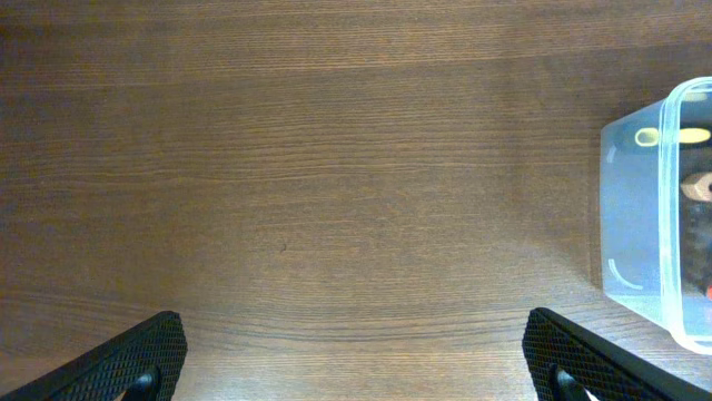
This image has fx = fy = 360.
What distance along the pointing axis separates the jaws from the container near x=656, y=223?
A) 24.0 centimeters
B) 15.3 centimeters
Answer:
B
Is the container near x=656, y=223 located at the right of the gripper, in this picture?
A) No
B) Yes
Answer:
B
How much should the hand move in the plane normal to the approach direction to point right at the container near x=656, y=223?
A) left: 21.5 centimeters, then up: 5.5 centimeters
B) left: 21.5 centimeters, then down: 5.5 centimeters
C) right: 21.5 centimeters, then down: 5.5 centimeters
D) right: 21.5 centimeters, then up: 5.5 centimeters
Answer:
C
